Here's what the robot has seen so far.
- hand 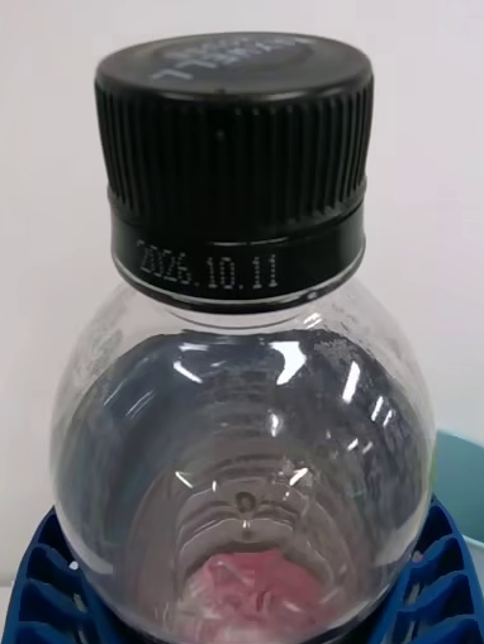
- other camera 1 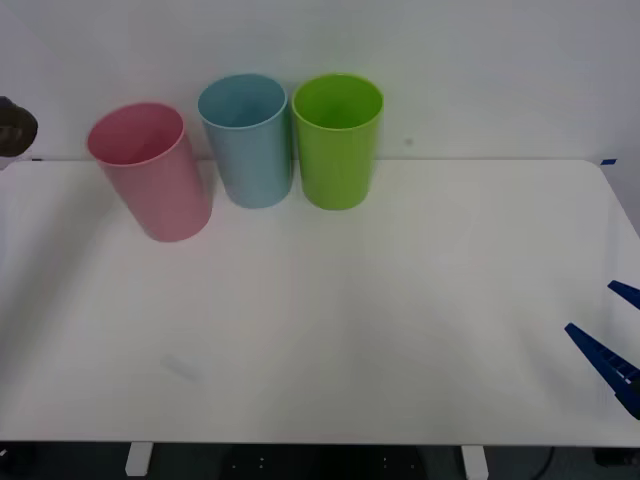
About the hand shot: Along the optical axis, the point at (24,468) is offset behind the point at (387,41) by 8.0 centimetres.
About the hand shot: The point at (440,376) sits 48.9 centimetres from the camera.
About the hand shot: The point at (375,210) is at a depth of 41.5 centimetres.
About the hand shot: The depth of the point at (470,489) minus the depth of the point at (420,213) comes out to 8.2 centimetres.
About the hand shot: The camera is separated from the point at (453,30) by 37.4 centimetres.
